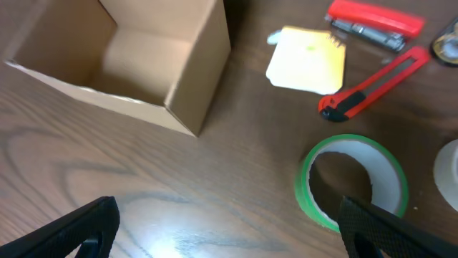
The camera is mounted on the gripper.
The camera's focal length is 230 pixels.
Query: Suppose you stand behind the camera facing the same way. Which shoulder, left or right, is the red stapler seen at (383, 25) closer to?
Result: Right.
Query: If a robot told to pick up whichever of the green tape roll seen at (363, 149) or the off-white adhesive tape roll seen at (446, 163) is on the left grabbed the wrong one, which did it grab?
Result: The off-white adhesive tape roll.
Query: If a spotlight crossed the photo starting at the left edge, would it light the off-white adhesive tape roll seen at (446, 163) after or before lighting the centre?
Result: After.
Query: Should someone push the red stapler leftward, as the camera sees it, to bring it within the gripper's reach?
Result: Yes.
